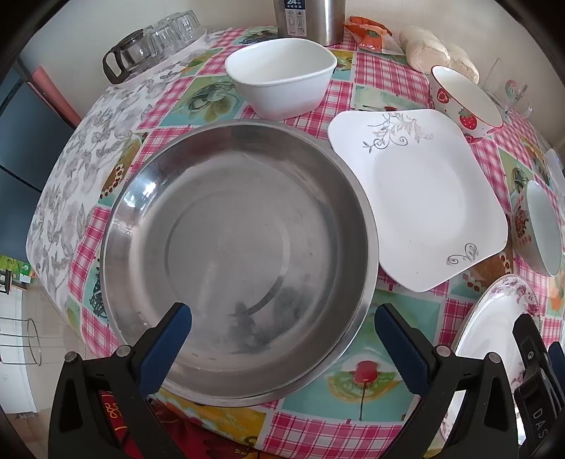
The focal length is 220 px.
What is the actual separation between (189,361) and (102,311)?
11.9 cm

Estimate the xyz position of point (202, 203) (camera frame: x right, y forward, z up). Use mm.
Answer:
(-73, 189, 36)

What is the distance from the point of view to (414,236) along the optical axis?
15.7cm

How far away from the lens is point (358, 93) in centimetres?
21.2

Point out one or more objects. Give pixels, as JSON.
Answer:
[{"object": "brushed-steel thermos jug", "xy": [309, 17]}]

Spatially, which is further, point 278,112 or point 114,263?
point 278,112

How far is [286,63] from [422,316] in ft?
1.011

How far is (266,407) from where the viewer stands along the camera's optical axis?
5.42 inches

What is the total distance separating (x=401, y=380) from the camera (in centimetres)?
13.3

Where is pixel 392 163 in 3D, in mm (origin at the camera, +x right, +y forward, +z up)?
(105, 176, 75)

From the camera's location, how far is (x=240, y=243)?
0.176 metres

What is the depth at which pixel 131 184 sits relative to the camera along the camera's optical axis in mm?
169

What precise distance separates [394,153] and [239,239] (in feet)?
0.551

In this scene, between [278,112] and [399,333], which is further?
[278,112]

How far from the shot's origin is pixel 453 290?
0.147 meters

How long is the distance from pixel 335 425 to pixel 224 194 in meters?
0.225

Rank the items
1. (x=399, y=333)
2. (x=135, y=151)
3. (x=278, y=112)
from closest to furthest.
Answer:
(x=399, y=333)
(x=278, y=112)
(x=135, y=151)

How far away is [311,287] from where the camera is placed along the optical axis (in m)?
0.162
